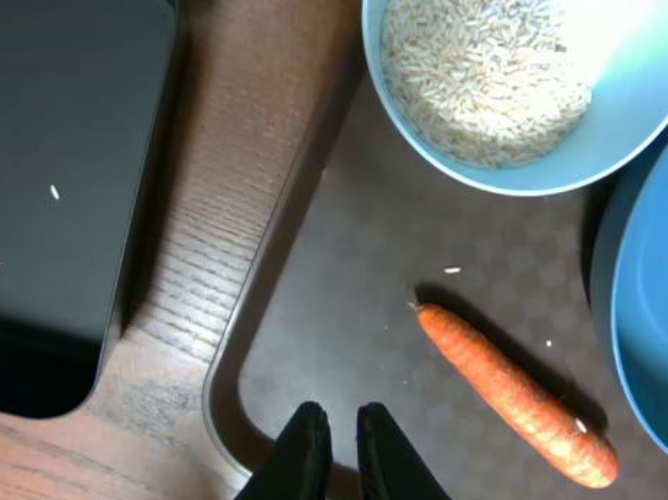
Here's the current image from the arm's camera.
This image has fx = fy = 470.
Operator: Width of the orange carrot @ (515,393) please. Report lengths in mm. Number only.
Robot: 23
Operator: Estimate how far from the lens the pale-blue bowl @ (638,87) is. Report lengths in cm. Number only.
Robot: 17.7
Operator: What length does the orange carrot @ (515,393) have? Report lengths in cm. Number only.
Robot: 12.5
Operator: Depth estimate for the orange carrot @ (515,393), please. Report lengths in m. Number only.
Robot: 0.215
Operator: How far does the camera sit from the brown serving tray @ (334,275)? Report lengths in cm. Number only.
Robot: 22.0
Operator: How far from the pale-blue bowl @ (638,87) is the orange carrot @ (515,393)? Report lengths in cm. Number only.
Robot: 13.7
